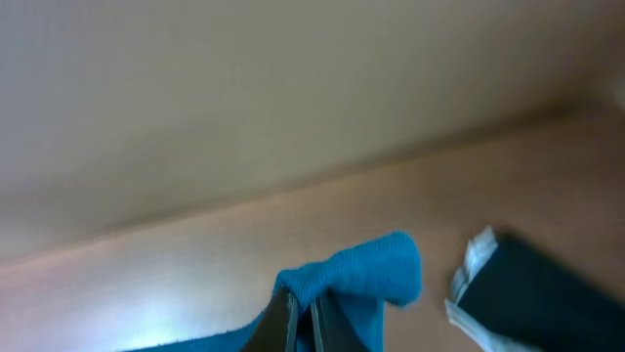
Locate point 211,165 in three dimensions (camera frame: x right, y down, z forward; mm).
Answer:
(-152, -15, 492)

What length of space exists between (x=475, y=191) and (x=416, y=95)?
0.18m

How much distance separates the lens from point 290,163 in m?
0.53

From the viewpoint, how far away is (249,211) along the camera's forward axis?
0.56 m

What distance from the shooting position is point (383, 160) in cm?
54.6

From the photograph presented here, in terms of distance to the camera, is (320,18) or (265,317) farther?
(320,18)

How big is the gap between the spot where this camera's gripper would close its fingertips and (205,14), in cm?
27.3

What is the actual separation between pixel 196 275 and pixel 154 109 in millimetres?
283

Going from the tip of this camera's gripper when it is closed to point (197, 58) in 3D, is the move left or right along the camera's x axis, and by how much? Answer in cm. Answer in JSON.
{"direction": "left", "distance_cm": 11.4}

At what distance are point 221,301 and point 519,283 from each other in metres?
0.41

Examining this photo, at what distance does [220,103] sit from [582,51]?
481 mm

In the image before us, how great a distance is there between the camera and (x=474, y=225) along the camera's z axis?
45.9cm

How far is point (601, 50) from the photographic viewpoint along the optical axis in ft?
1.40

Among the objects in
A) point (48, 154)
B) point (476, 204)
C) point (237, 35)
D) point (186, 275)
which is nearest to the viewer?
point (237, 35)

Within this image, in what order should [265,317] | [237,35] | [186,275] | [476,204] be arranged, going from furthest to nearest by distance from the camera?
[186,275] → [476,204] → [237,35] → [265,317]

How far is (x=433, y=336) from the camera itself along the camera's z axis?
0.40 m

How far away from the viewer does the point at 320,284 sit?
8.4 centimetres

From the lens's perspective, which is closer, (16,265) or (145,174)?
(145,174)

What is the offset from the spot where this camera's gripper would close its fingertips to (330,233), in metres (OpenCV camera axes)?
(0.034, 0.057, 0.409)

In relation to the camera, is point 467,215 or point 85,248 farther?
point 85,248

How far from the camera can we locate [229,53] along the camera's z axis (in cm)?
32.6

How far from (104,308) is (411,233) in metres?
0.52

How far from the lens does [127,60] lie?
1.013 ft

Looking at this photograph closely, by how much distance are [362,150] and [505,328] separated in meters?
0.31

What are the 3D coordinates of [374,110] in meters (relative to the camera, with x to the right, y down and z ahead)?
(0.093, -0.091, 0.451)

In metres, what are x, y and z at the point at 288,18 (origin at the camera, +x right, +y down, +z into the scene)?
(-0.020, -0.150, 0.302)

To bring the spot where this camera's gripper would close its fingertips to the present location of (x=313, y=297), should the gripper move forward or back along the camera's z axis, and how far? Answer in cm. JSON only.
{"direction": "back", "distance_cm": 1.8}
